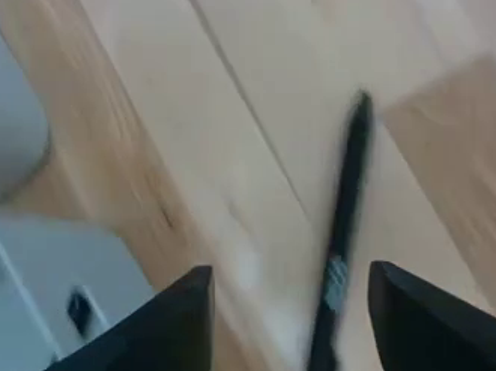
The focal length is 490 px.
how much further does the gripper need to advance to be level with the black pen at 341,226
(A) 15.7 cm
(B) 7.6 cm
B
How big is the sideways gap from the hand to the black pen at 341,226, and which way?
(A) 2.7 cm right
(B) 2.7 cm left
A
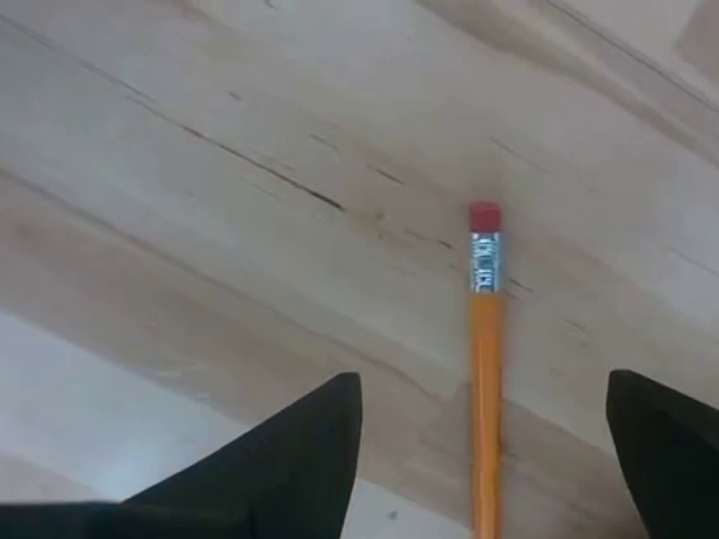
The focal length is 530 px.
how much further does the gripper need to advance to be level with the pencil at 485,408
(A) 2.5 cm
(B) 5.5 cm
(C) 11.8 cm
A
How big is the sideways gap from the hand to the pencil at 485,408, and which way? I need it in cm.
0.3 cm right.
